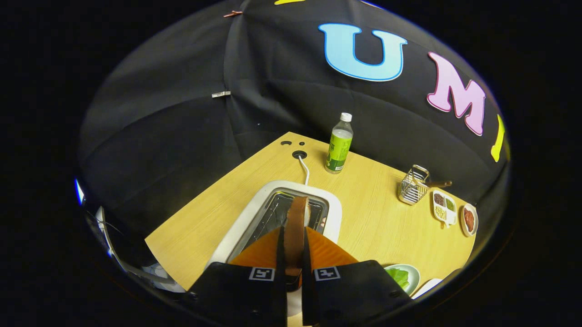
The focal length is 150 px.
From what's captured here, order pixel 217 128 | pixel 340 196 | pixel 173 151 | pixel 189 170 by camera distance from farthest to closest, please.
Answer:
1. pixel 217 128
2. pixel 189 170
3. pixel 173 151
4. pixel 340 196

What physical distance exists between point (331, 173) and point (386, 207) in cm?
22.2

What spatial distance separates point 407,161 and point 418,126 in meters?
0.182

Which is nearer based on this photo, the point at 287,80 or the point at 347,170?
the point at 347,170

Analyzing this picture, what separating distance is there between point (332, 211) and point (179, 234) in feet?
1.337

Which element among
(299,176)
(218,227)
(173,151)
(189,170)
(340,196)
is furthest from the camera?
(189,170)

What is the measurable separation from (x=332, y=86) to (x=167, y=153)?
2.694 feet

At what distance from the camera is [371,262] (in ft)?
0.211

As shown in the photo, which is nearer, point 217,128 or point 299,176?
point 299,176

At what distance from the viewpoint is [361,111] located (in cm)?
50.6

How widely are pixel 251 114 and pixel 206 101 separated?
0.278m

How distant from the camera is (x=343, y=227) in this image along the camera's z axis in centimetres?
32.9

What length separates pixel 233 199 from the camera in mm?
398

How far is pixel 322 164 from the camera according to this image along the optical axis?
0.530 m

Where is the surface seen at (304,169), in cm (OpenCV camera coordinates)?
(3.4, -0.2, 50.6)

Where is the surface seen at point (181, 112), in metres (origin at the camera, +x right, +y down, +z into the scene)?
(-0.542, -0.311, 0.506)

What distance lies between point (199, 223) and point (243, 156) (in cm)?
67.3

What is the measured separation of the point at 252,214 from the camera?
0.167m

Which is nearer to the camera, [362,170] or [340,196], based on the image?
[340,196]

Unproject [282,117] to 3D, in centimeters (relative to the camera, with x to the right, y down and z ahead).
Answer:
(-6.5, -30.7, 71.9)

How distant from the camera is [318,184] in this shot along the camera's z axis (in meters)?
0.452

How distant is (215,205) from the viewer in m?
0.373

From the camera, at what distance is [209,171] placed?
785 millimetres
